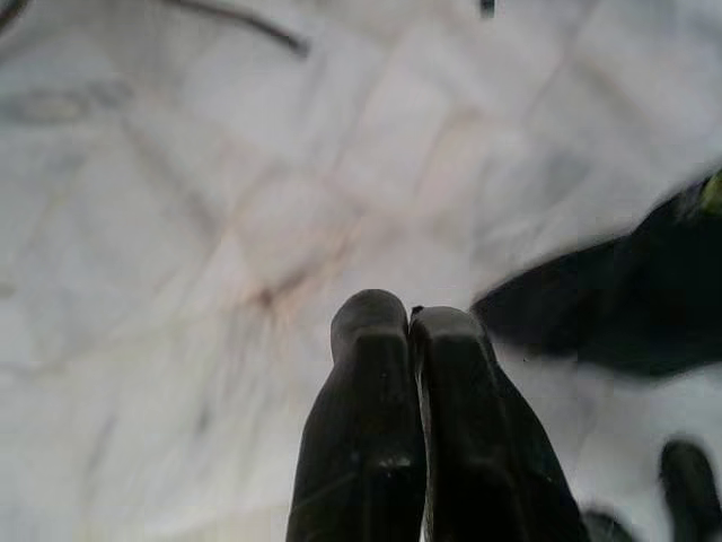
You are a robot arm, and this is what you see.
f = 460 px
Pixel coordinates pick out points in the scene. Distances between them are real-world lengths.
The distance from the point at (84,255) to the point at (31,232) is one hundred fourteen millimetres.
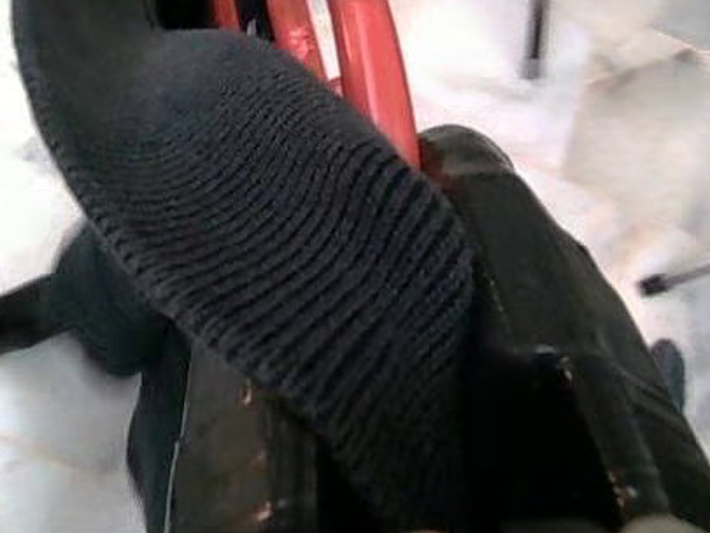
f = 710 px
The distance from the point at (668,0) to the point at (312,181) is one thousand two hundred thirty-eight millimetres.
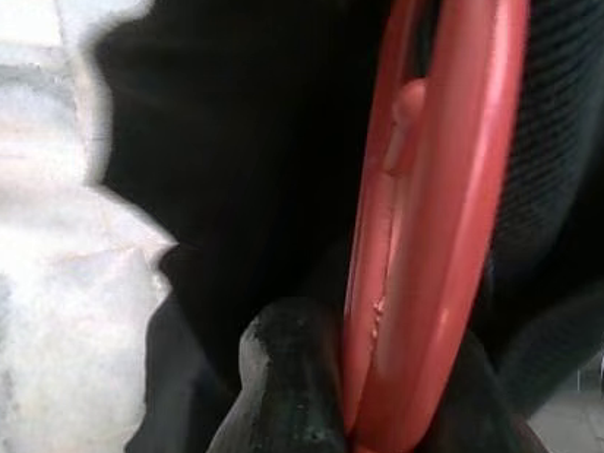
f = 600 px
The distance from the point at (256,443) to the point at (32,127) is nine hundred fifty-seven millimetres.
